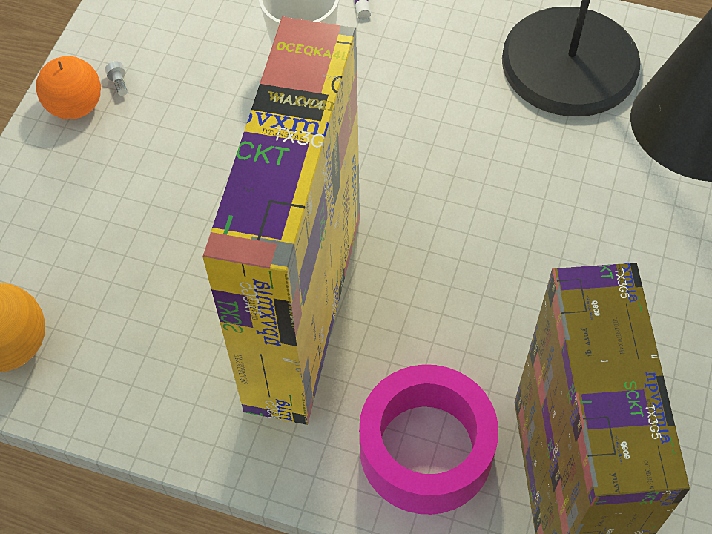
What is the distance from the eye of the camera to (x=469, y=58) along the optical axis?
3.650 ft

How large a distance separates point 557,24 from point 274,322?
52.1 cm

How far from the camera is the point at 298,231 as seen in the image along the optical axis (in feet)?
2.323

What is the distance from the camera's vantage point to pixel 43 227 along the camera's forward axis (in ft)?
3.337

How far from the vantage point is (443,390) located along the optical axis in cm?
88.6

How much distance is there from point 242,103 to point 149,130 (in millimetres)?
96

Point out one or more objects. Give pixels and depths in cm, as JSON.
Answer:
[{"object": "bolt", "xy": [116, 76], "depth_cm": 108.8}, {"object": "box", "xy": [289, 219], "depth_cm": 71.1}]

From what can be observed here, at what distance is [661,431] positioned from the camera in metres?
0.669

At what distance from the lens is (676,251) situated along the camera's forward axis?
0.995 m

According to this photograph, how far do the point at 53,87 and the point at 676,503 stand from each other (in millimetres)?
680

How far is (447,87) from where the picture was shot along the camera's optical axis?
1.094 meters

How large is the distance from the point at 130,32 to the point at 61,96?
13.6cm

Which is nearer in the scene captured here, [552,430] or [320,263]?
[552,430]

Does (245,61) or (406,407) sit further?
(245,61)

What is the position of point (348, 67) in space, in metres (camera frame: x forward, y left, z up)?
(0.790, 0.006, 0.144)

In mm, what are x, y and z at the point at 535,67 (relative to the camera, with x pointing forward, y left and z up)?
(1082, -177, 197)

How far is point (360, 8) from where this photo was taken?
1131 mm

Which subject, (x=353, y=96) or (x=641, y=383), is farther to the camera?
(x=353, y=96)
